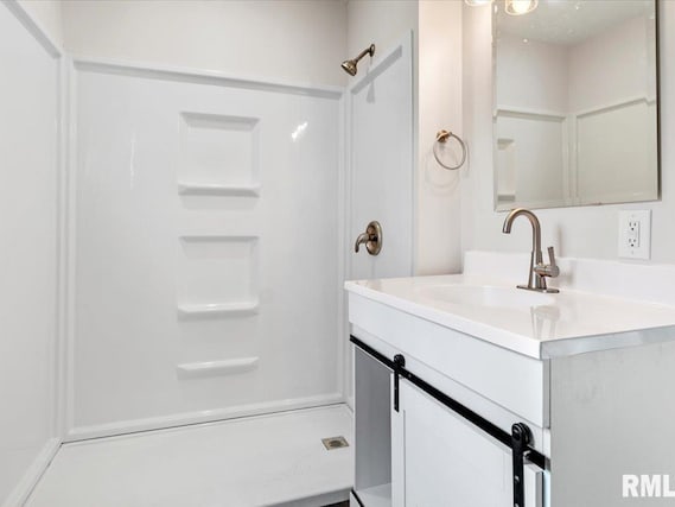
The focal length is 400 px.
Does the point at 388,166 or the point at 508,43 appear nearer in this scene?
the point at 508,43

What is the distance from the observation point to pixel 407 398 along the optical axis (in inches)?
36.2

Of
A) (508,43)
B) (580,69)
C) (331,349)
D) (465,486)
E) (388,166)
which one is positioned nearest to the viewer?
(465,486)

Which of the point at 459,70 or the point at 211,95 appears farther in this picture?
the point at 211,95

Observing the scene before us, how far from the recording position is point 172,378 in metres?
1.87

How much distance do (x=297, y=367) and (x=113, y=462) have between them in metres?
0.85

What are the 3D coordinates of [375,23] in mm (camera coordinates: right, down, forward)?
(166, -1006, 1764)

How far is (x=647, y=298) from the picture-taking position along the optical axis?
0.86 meters

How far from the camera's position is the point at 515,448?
60 cm

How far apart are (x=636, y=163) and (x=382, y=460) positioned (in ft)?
3.66

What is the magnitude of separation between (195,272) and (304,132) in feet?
2.85

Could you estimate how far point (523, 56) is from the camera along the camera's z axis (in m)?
1.23

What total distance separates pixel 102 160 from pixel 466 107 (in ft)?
4.97

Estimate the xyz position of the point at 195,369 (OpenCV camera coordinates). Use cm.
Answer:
(-66, 54, 189)

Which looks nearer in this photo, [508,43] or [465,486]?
[465,486]

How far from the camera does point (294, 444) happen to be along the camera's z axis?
5.60 ft

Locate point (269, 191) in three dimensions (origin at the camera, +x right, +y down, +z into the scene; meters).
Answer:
(-0.33, -0.30, 1.98)

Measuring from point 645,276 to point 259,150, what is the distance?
161cm

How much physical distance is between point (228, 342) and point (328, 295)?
54 cm

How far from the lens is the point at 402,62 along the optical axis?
151 centimetres

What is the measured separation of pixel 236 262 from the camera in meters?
1.95

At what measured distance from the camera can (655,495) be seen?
631mm

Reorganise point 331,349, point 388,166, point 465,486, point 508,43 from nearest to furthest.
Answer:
point 465,486
point 508,43
point 388,166
point 331,349
